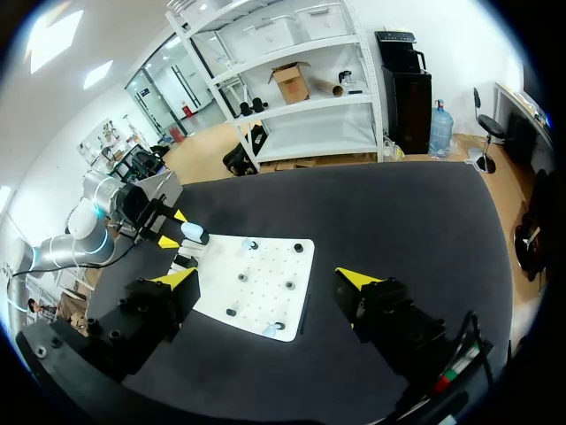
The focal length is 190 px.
Pixel <236, 174> is at a depth of 1.9 metres.
In this photo, of pixel <213, 135> and the board at <286, 266>, the one closer to the camera is the board at <286, 266>.
A straight line from the board at <286, 266> to pixel <128, 270> would be 0.5 metres long.
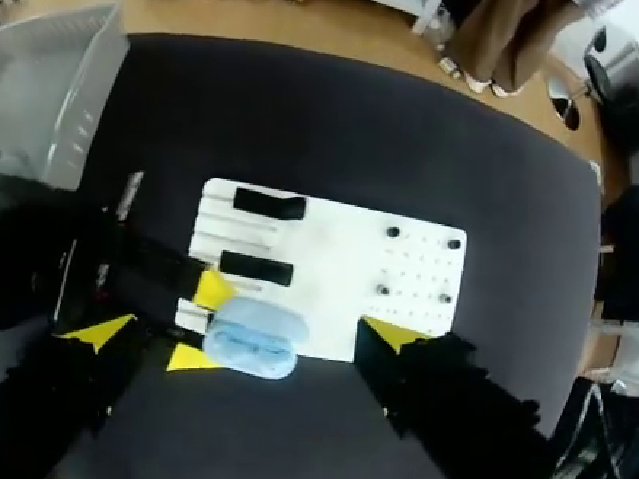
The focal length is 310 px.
Pixel <341, 418> is at a depth of 0.3 metres.
In this photo, of pixel <2, 130> and the case at <255, 337>, the one closer to the camera is the case at <255, 337>.
A straight line from pixel <2, 130> to the case at <255, 337> would be 0.5 metres long.
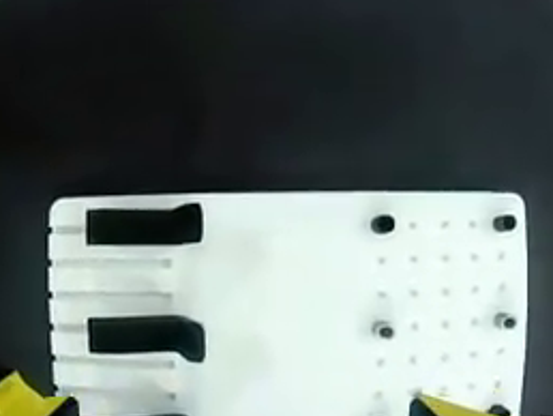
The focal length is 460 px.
Pixel <284, 43> is at a depth of 0.3 metres.
